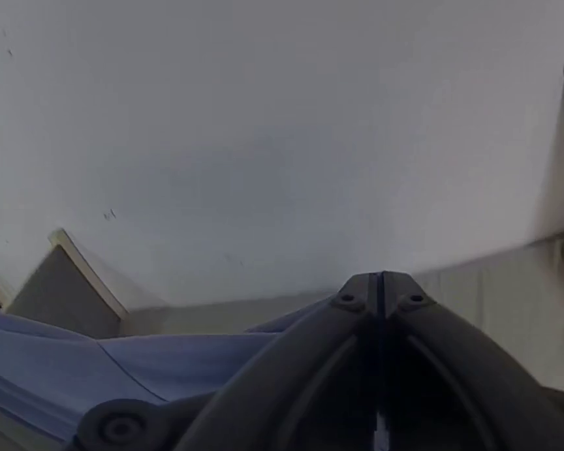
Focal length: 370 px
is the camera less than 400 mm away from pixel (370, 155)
No.

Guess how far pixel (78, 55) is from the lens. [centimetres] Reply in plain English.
The z-distance from the camera to pixel (78, 55) is 77.4 cm.

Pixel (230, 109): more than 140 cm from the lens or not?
No.

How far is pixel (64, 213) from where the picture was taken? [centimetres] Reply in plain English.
The distance between the lens and pixel (64, 213) is 111.9 cm.

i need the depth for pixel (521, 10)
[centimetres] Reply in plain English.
Relative to the camera, pixel (521, 10) sits at a depth of 51.5 cm.

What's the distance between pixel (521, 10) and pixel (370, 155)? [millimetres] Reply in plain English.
Pixel (521, 10) and pixel (370, 155) sit about 448 mm from each other.

